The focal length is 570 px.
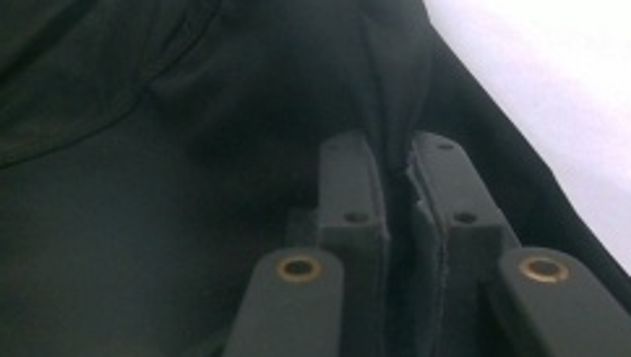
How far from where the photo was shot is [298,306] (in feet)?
0.218

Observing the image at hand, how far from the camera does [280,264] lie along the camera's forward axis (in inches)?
2.94

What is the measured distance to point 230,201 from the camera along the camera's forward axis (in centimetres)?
14.5

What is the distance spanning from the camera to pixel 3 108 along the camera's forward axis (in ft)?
0.599

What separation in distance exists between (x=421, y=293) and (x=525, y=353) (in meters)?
0.030

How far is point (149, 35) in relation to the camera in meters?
0.179

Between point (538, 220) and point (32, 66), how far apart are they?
0.532 feet

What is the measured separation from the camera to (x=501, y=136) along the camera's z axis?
0.468 ft

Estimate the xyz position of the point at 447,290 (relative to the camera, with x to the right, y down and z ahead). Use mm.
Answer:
(19, 16, 80)

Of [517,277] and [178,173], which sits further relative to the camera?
[178,173]

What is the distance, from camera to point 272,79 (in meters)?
0.150

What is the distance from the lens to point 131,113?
170mm

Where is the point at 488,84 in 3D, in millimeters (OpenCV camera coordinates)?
(52, -28, 166)

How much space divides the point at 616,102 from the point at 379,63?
7.1 centimetres

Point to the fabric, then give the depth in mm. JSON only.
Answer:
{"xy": [397, 126], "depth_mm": 128}

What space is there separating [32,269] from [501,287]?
0.399ft

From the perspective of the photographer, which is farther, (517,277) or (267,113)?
(267,113)

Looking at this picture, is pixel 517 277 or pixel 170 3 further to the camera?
pixel 170 3
